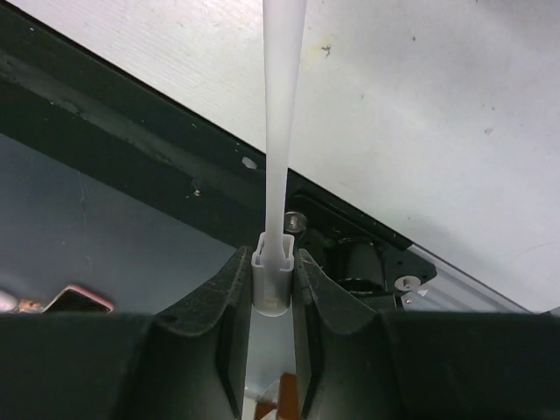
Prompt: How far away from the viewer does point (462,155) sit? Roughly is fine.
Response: I'd say 30 centimetres.

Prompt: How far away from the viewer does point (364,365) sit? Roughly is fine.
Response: I'd say 3 centimetres.

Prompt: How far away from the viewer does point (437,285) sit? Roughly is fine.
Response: I'd say 42 centimetres.

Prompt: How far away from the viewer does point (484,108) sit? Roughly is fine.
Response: I'd say 27 centimetres.

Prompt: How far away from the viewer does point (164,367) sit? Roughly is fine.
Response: I'd say 4 centimetres.

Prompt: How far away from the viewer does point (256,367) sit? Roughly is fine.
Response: I'd say 65 centimetres.

